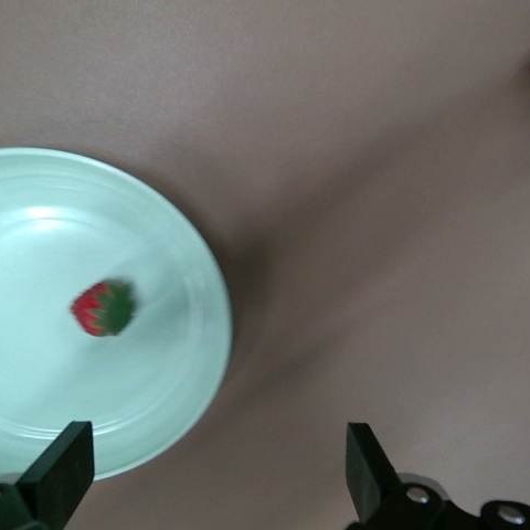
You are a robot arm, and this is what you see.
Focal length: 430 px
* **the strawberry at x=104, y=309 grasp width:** 3.7 centimetres
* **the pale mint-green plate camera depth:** 23.1 centimetres
